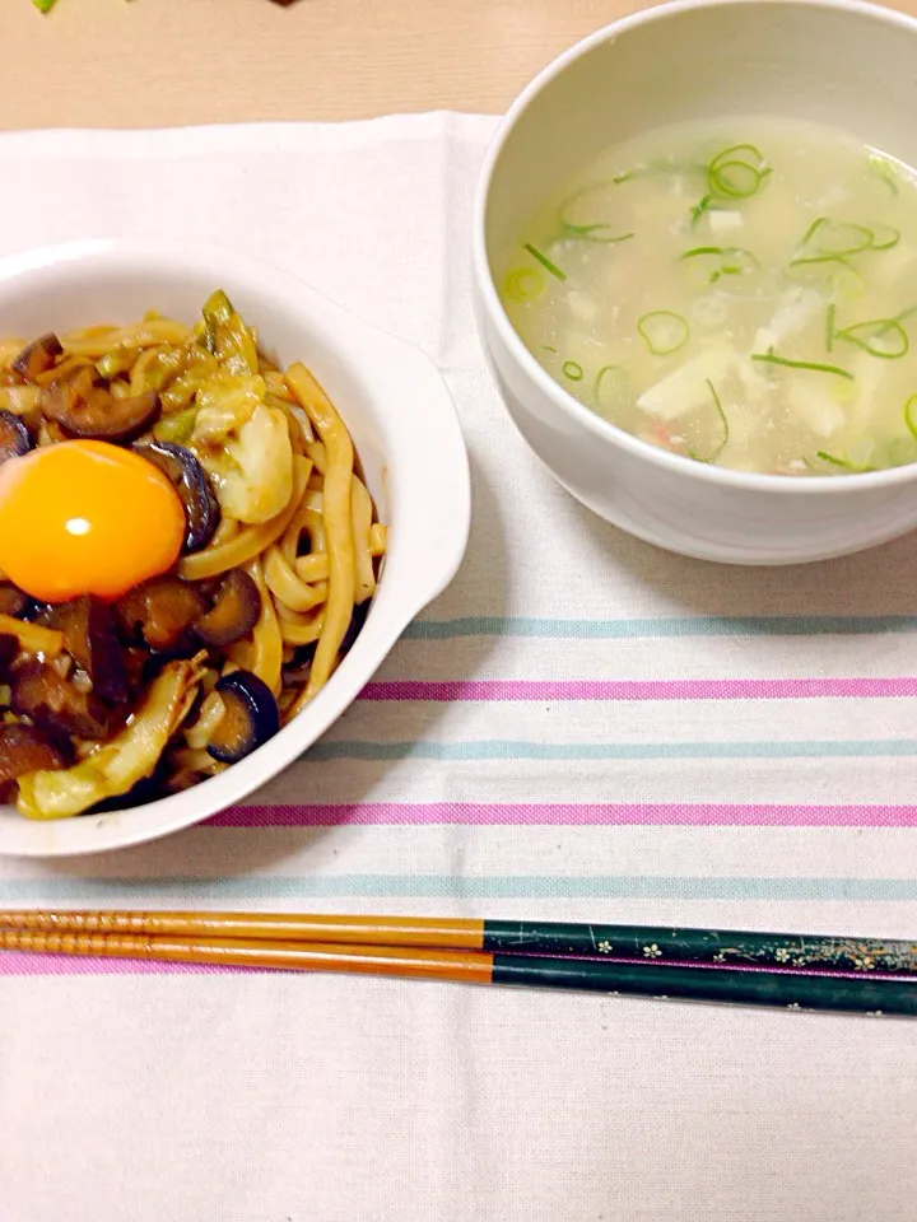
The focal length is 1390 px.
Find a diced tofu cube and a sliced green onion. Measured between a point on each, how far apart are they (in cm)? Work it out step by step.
Diced tofu cube: at (688, 383), depth ≈ 30.9 cm
Sliced green onion: at (801, 364), depth ≈ 30.9 cm
Difference across the image ≈ 2.6 cm
Depth difference = 30.9 − 30.9 = 0.0 cm
Straight-line distance = √(difference across the image² + depth difference²) = √(2.6² + 0.0²) = 2.6 cm
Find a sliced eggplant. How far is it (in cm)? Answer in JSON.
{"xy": [98, 411], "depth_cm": 32.4}
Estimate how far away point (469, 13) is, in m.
0.431
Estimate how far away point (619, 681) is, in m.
0.336
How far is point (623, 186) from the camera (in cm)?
33.4
